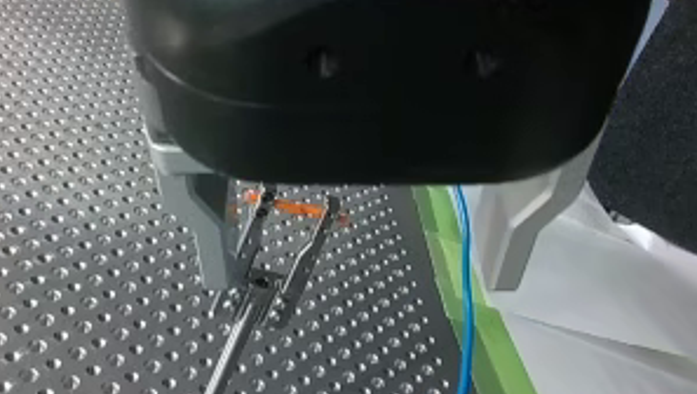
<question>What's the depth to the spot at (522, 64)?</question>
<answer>0.083m</answer>
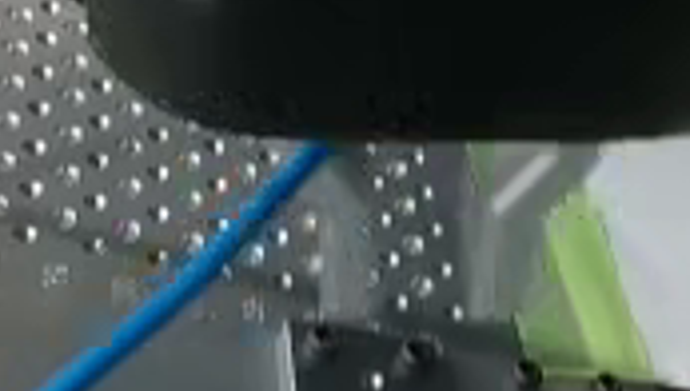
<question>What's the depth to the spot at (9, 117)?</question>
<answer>0.391m</answer>
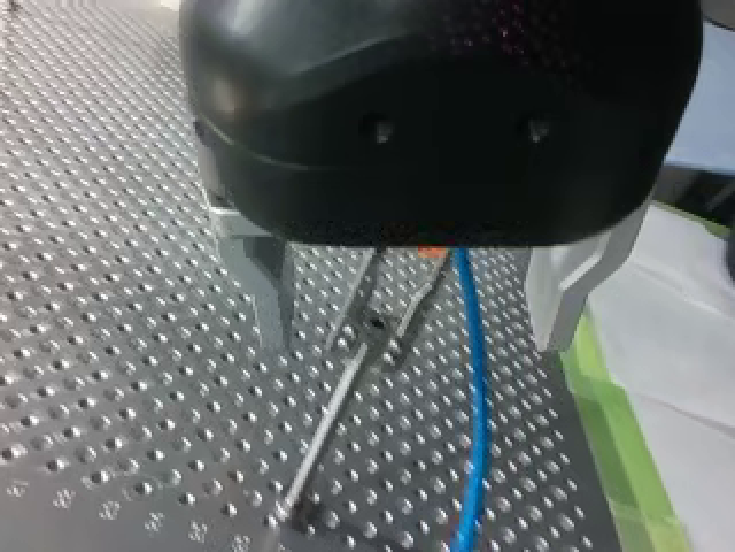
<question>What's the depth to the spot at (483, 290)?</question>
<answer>0.576m</answer>
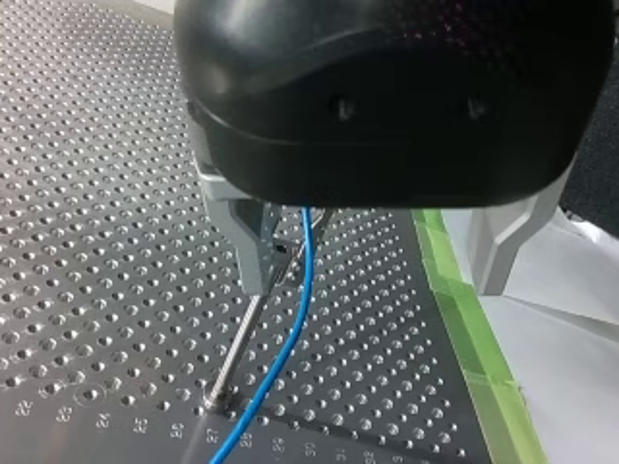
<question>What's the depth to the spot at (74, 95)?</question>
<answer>0.575m</answer>
